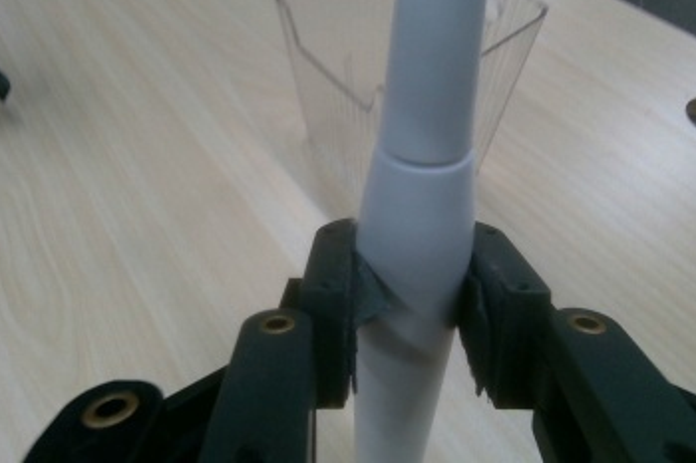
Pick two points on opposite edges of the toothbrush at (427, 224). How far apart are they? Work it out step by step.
True size ~ 2.2 cm
Edge pixels: (359, 221), (472, 226)
Apparent size = sqrt((472 - 359)**2 + (226 - 221)**2) = 113 px
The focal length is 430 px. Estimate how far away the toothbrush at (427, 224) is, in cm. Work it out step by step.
Distance from the camera = focal length * true size / apparent size = 430 * 2.2 / 113 = 8.4 cm
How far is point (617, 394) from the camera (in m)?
0.054
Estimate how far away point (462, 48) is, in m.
0.068
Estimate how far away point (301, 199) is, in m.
0.285
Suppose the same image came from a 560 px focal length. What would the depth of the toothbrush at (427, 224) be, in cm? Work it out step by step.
Distance from the camera = focal length * true size / apparent size = 560 * 2.2 / 113 = 10.9 cm
